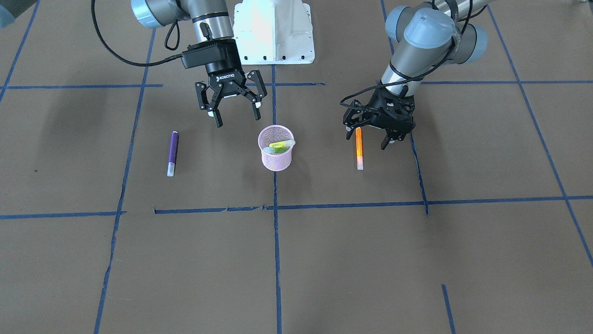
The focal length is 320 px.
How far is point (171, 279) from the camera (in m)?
0.753
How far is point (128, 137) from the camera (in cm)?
89.6
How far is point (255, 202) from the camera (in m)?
0.839
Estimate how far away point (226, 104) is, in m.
0.962
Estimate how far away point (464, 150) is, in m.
0.927
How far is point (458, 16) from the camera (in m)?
0.728
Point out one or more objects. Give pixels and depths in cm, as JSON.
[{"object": "yellow highlighter pen", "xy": [280, 144], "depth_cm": 83.6}, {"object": "purple highlighter pen", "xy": [173, 147], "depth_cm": 88.1}, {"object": "orange highlighter pen", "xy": [358, 131], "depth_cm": 93.0}, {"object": "pink mesh pen holder", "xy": [270, 134], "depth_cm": 86.0}]
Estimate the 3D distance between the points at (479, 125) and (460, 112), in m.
0.069
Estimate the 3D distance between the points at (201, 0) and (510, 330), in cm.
97.2
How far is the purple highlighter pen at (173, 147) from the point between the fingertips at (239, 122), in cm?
26.8
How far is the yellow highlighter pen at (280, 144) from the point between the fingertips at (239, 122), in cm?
15.0
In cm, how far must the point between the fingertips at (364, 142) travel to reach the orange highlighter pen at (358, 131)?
13.9
